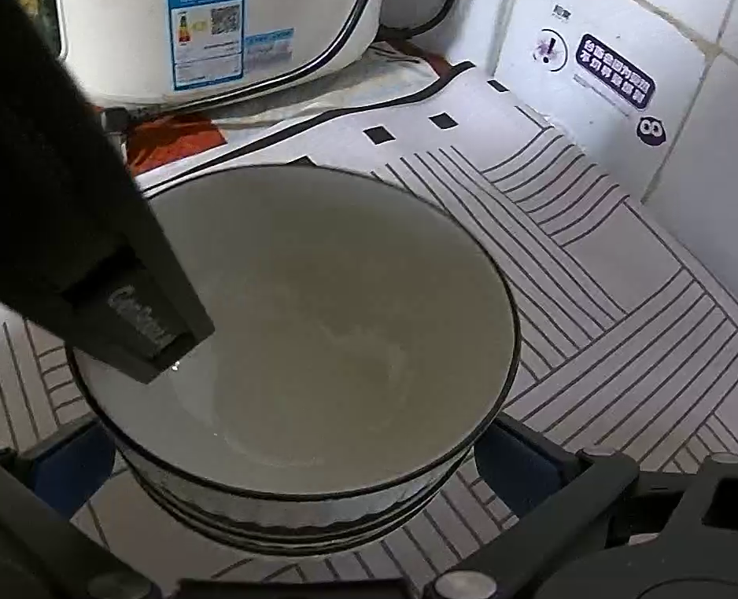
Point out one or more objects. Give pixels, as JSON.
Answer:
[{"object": "bowl", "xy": [331, 324]}]

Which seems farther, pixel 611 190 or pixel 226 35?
pixel 611 190

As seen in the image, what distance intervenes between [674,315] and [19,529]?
32.9 centimetres

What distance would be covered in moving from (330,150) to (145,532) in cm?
24.3

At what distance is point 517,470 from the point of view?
0.112 metres

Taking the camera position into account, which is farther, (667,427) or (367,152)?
(367,152)

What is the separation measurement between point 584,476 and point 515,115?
355mm

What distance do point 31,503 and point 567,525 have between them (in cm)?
7.3

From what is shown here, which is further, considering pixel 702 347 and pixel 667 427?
pixel 702 347

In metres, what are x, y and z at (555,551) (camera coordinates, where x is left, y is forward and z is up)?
(-0.024, 0.066, -0.031)

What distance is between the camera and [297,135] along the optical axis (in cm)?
35.4

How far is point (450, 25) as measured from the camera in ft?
1.433

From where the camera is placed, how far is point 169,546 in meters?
0.195

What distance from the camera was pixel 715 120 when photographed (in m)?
0.299

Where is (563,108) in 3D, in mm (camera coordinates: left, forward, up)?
(-143, 390, 135)

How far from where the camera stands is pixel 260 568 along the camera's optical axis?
0.196 meters

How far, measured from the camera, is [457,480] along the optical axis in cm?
23.3

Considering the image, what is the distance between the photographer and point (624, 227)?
341 millimetres
